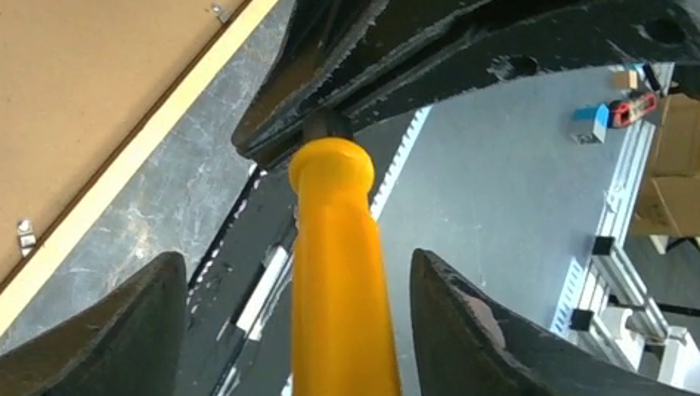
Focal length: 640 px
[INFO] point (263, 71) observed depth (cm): 48.6
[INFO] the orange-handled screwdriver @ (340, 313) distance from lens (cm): 10.5
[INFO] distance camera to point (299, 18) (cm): 18.1
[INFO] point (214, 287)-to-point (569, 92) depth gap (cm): 38.8
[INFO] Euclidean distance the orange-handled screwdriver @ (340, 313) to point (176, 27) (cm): 36.5
